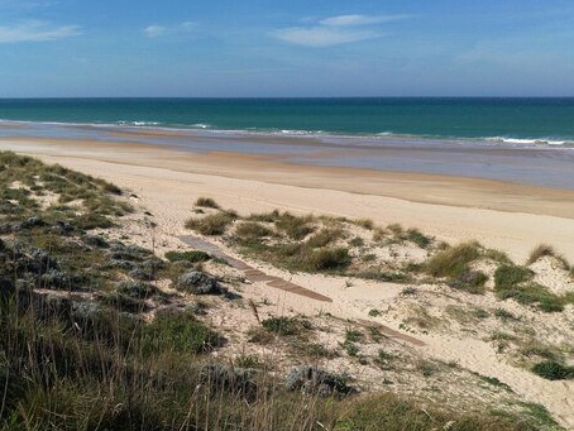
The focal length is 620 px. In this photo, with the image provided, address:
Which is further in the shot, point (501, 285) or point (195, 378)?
point (501, 285)

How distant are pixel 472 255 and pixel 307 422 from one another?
13.8 metres

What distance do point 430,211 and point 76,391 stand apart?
2218cm

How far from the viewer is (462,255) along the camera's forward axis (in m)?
16.2

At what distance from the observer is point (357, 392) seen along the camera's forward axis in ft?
25.1

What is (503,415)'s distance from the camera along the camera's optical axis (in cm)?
771

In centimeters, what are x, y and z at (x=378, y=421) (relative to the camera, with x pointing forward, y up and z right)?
(564, -190, 85)

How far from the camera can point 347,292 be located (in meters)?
13.8

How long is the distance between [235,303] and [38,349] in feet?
21.7

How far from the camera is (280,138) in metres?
67.0

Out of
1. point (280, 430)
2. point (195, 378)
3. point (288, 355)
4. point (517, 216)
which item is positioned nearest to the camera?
point (280, 430)

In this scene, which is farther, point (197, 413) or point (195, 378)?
point (195, 378)

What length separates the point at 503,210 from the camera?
25639 millimetres

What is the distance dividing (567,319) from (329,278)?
5.26 metres

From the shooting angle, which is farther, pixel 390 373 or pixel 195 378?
pixel 390 373

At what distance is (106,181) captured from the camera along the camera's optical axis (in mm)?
27523

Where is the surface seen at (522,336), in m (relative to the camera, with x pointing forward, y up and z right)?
(11.72, -2.31, 4.47)

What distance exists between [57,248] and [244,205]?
12.3 meters

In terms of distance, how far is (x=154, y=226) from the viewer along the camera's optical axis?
18200 millimetres

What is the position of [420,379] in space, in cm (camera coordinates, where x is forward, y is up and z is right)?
(865, -232, 188)

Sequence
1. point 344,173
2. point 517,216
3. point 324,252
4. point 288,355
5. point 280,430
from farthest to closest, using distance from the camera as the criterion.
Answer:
point 344,173 → point 517,216 → point 324,252 → point 288,355 → point 280,430

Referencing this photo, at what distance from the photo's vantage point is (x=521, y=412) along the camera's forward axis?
26.3ft

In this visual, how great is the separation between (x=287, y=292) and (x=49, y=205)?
1035cm
